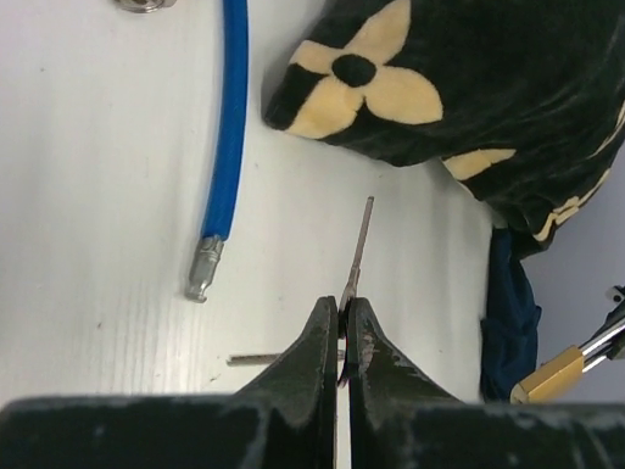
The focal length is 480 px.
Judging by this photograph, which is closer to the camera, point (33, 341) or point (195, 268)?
point (33, 341)

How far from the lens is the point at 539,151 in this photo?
1.512ft

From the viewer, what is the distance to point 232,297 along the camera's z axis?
259 millimetres

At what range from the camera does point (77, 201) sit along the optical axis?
194mm

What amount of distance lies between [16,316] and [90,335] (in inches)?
1.13

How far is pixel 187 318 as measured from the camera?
0.764ft

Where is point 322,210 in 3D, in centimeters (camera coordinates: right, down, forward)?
(0.7, -1.7, 33.9)

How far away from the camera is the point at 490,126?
0.40 meters

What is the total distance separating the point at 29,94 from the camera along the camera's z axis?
0.598ft

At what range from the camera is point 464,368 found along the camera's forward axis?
57.4 cm

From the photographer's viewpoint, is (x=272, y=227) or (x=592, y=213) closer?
(x=272, y=227)

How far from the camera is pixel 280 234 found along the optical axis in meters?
0.30

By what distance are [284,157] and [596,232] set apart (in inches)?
28.78

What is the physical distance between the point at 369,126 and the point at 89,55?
0.18m

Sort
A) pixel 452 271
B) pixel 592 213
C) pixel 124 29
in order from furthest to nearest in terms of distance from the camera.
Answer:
pixel 592 213, pixel 452 271, pixel 124 29

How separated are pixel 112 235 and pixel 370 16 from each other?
0.23 metres

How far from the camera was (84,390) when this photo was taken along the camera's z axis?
0.622 feet

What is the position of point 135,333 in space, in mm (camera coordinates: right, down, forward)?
(-76, 43, 210)

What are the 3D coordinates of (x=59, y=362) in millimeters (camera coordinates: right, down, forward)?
(-94, 48, 183)

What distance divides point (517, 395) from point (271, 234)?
0.19 metres

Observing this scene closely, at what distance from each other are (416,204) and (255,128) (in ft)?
0.80

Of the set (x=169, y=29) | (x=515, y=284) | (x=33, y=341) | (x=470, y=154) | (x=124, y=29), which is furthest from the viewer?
(x=515, y=284)

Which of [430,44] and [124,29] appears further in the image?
[430,44]
